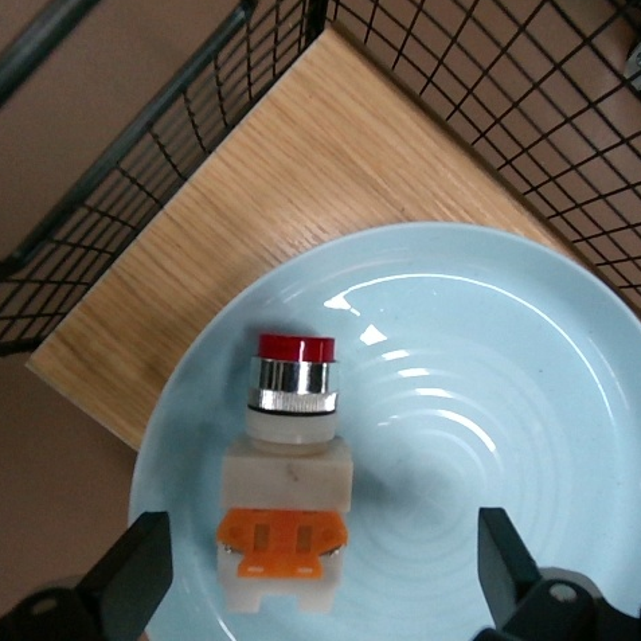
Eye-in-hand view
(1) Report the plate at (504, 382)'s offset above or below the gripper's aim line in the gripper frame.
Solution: Up 0.040 meters.
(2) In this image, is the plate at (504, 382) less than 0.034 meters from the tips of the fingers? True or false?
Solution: False.
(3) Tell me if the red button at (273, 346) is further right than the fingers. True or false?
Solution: False.
